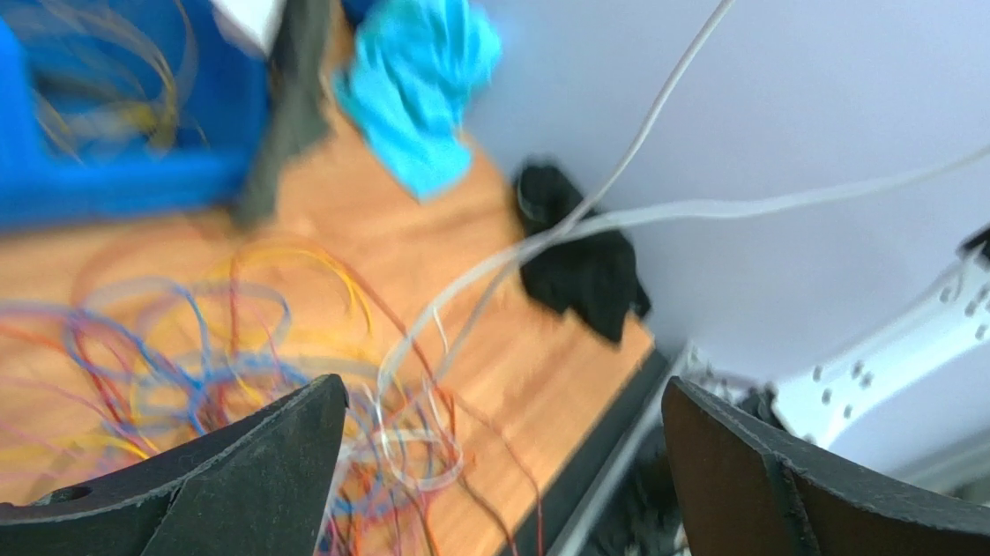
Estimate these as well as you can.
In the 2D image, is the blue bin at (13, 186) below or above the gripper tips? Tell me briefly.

The blue bin at (13, 186) appears above the gripper tips in the 2D image.

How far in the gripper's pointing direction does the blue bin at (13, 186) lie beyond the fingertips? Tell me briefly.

Looks like 15.6 centimetres.

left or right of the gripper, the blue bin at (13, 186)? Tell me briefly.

Left for the blue bin at (13, 186).

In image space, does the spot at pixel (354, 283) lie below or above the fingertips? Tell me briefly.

In the photo, the spot at pixel (354, 283) is above the fingertips.

